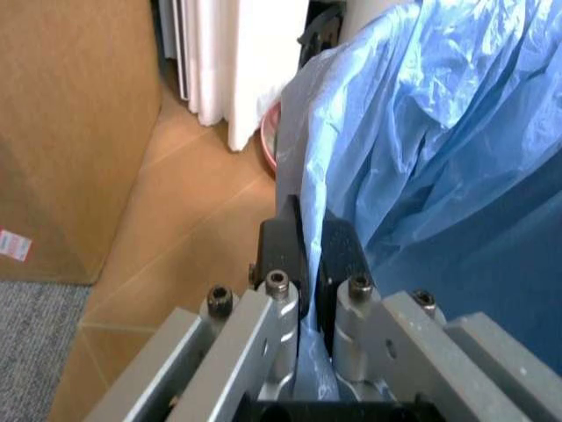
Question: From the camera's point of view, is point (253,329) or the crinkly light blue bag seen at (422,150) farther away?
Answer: the crinkly light blue bag seen at (422,150)

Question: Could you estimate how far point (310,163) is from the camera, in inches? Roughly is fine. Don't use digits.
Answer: four inches

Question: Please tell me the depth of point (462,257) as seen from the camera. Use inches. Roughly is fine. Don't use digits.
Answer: nine inches

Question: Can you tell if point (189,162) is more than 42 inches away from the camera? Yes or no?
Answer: no

